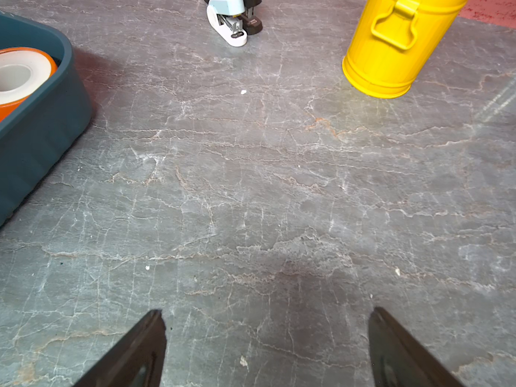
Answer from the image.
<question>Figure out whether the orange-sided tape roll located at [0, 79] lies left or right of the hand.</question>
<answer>Left.</answer>
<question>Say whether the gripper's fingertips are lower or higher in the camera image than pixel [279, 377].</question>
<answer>In the camera image, the gripper's fingertips appear higher than pixel [279, 377].</answer>
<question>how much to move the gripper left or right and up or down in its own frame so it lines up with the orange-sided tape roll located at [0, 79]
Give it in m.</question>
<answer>Go 0.224 metres to the left and 0.066 metres up.</answer>
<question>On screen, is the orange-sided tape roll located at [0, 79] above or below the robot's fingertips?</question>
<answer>The orange-sided tape roll located at [0, 79] appears above the robot's fingertips in the frame.</answer>
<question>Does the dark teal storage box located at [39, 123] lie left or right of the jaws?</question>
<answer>Hmm, left.</answer>
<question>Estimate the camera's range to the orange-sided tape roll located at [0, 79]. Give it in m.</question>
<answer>Close to 0.210 metres.</answer>
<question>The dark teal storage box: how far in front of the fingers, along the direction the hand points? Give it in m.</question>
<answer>Roughly 0.127 metres.</answer>
